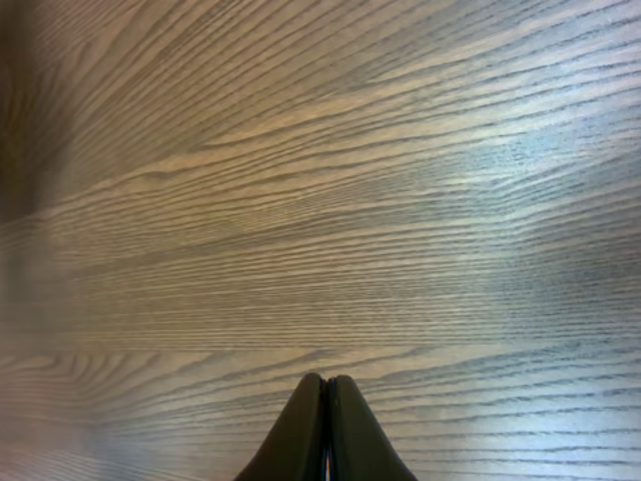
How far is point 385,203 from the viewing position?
263 mm

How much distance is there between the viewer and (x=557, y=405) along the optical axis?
0.762ft

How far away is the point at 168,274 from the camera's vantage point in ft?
1.227

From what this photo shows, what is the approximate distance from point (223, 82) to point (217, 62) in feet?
0.050

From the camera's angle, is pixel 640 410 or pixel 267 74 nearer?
pixel 640 410

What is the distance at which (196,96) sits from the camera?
325 mm

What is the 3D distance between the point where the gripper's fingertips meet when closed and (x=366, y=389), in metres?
0.210

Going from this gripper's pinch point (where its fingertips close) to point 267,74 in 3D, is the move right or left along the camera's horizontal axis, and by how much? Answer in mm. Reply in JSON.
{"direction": "left", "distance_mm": 36}

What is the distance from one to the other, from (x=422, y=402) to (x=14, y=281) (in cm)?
49.7

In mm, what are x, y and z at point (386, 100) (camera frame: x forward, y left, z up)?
(252, -39, 82)

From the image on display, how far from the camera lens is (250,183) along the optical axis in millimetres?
313

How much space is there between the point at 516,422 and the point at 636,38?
20.5 cm

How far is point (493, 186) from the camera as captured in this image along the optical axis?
0.230 metres

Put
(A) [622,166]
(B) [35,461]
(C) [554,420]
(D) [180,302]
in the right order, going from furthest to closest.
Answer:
(B) [35,461] > (D) [180,302] > (C) [554,420] > (A) [622,166]

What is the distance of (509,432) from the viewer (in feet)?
0.813

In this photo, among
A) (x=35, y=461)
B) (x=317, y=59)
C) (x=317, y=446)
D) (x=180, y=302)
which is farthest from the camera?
(x=35, y=461)

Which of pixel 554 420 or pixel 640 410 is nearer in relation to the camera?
pixel 640 410

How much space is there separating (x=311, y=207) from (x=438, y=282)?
0.096 metres

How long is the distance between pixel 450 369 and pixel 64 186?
39.6 centimetres

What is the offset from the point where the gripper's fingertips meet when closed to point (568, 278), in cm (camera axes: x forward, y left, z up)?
(12.4, -12.6, 1.5)

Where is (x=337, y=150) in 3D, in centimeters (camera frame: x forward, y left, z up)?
(27.4, -1.1, 5.7)

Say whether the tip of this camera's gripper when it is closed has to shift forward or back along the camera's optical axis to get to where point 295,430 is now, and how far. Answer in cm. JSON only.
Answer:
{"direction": "back", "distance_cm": 2.8}

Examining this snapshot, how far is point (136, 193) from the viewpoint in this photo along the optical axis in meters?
0.377

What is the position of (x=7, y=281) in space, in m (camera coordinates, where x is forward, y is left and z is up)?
(0.524, 0.378, -0.049)

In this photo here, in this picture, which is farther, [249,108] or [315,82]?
[249,108]

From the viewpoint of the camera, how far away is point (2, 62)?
0.452 meters

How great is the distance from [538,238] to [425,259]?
0.063 meters
